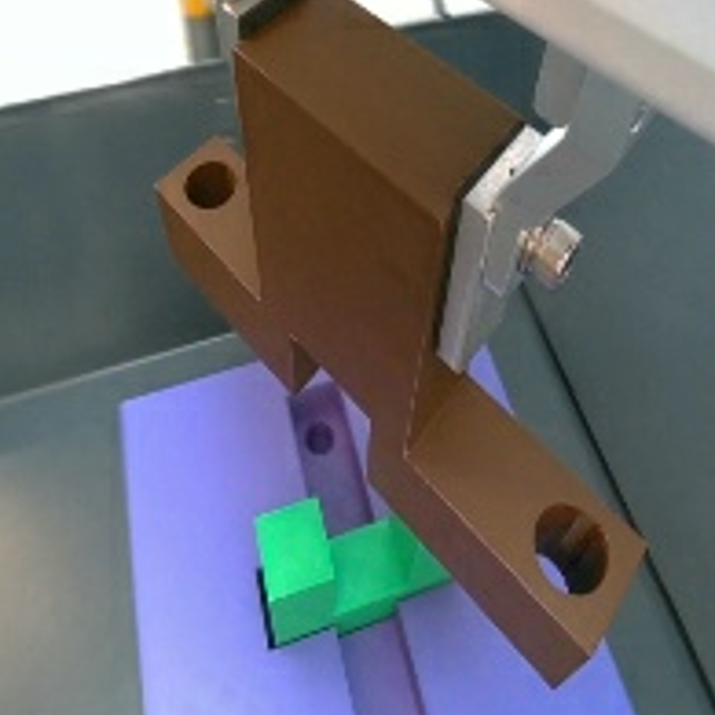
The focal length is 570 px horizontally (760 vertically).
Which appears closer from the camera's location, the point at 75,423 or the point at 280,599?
the point at 280,599

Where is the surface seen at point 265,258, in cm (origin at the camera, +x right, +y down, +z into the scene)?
(-2.7, -2.2, 16.5)

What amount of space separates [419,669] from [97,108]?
294 mm

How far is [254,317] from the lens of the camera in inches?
7.56

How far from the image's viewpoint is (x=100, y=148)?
0.338m

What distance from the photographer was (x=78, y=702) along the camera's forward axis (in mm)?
317

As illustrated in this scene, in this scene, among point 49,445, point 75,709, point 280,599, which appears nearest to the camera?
point 280,599

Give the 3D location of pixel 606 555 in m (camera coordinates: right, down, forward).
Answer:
(0.066, 0.039, 0.153)

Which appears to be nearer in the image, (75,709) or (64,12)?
(75,709)

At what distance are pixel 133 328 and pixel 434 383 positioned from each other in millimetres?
310

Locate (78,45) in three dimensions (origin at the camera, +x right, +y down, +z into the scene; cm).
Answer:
(-18.1, -15.2, 36.1)

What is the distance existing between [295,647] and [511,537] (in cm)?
16.9

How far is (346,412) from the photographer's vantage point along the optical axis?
349 millimetres

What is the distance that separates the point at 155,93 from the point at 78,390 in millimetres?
172

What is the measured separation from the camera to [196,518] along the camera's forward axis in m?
0.313

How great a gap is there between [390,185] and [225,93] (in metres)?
0.271

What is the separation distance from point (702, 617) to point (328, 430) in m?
0.237

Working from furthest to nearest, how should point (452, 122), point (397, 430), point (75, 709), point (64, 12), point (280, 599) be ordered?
point (64, 12) > point (75, 709) > point (280, 599) > point (397, 430) > point (452, 122)

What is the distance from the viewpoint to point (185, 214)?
0.199 m

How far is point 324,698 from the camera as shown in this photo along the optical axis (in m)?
0.278

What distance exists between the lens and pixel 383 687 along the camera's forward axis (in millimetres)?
301

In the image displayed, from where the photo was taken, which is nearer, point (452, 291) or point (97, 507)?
point (452, 291)

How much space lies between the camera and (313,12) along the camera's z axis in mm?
132
